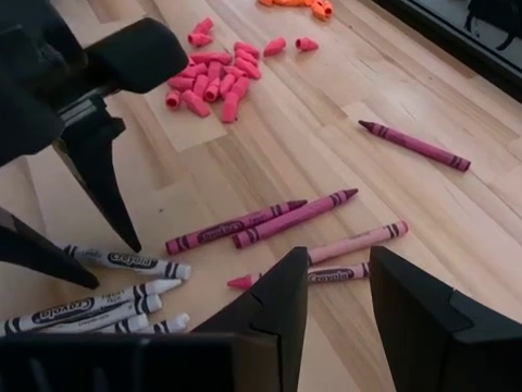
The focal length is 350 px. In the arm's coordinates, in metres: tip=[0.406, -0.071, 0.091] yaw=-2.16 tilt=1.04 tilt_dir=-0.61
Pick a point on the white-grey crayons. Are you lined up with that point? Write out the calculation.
White-grey crayons: pixel (115, 261)
Going straight down, the gripper lands at: (322, 348)
Gap right in the picture ~ -0.118 m
Gap up in the picture ~ 0.043 m
Picture right, in the arm's axes = (cos(yaw), sin(yaw)) = (cos(-2.16), sin(-2.16)) = (-0.556, -0.831)
Picture up, in the arm's axes = (-sin(yaw), cos(yaw)) = (0.831, -0.556)
Move = gap right * picture right + gap up * picture up = -0.118 * (-0.556, -0.831) + 0.043 * (0.831, -0.556) = (0.101, 0.074) m
Target = tip + move = (0.406, -0.071) + (0.101, 0.074) = (0.507, 0.003) m
Distance to move = sqrt(0.101**2 + 0.074**2) = 0.125 m
Lined up (within 0.02 m)? 0.125 >= 0.02, so no
